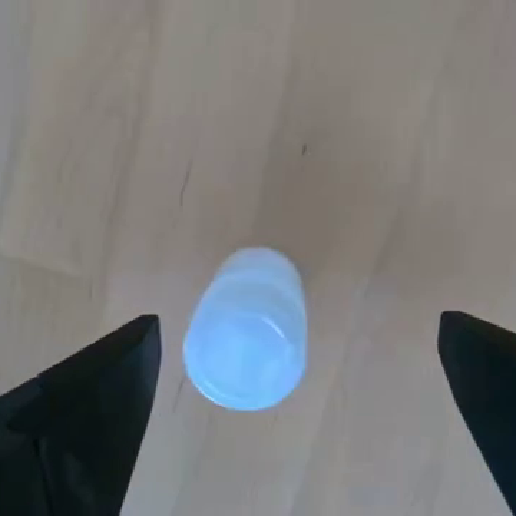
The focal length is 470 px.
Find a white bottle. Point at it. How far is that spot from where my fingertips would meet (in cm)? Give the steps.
Where the fingertips would meet: pixel (303, 331), depth ~ 10.9 cm
White bottle: pixel (245, 346), depth ~ 11.1 cm
Forward = object depth - fingertip depth = 11.1 - 10.9 = 0.2 cm
Right of the fingertips ~ -1.4 cm
Down from the fingertips ~ 0.4 cm
Distance = sqrt(forward**2 + right**2 + down**2) = sqrt(0.2**2 + (-1.4)**2 + 0.4**2) = 1.5 cm
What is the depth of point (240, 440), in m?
0.188
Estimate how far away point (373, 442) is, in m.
0.183
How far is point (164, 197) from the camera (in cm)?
16.9
